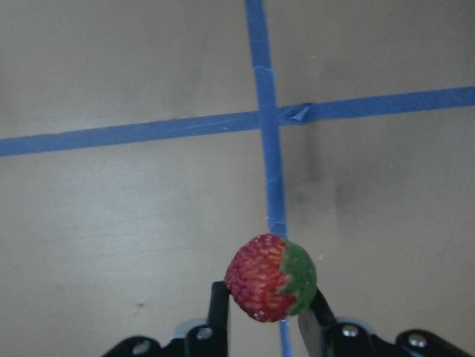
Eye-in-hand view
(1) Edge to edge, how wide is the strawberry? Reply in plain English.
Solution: It measures about 3.2 cm.
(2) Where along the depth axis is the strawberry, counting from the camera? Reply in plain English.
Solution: It's about 12.2 cm away.
